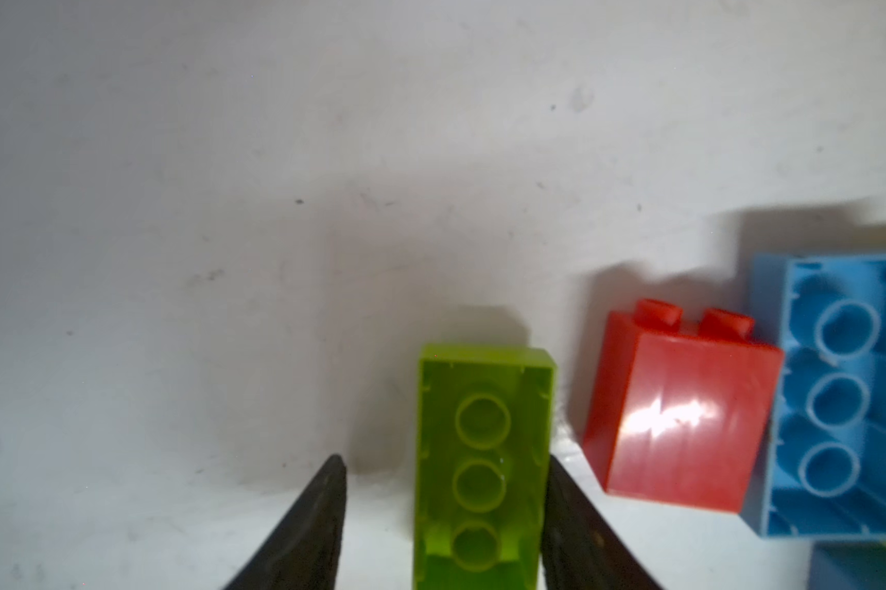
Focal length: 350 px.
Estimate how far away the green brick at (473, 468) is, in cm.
8.4
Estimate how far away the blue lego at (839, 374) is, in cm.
8.0
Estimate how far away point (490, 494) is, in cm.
8.5
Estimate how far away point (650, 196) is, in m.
0.08
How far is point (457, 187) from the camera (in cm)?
8.7
